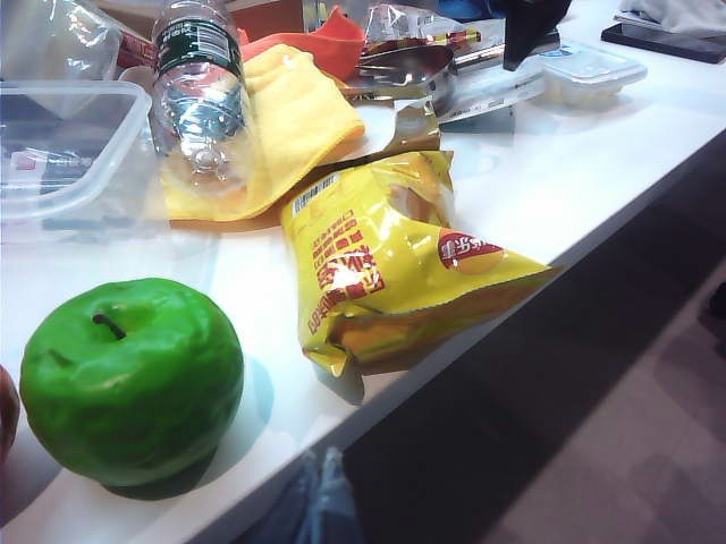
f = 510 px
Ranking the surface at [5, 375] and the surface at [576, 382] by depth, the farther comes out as the surface at [576, 382].
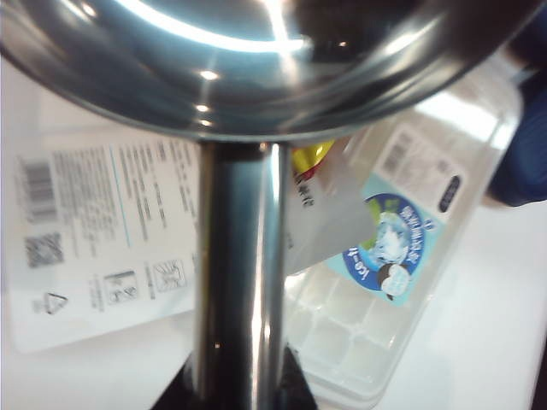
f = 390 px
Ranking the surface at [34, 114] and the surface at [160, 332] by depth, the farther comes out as the surface at [160, 332].
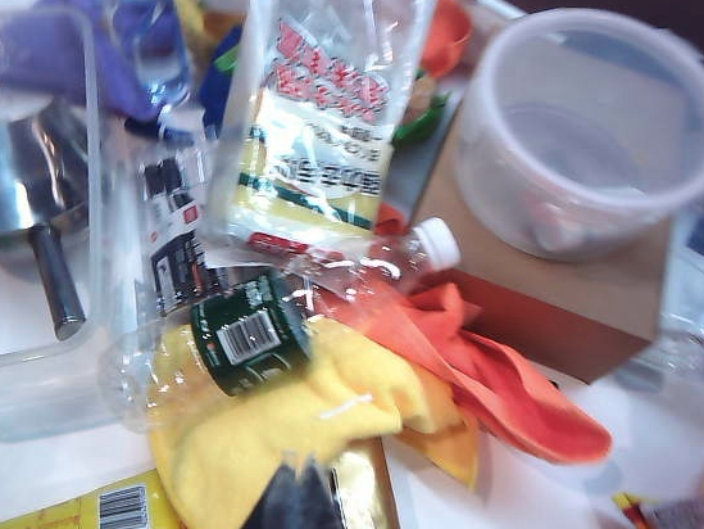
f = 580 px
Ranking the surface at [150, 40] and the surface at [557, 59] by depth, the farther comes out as the surface at [150, 40].
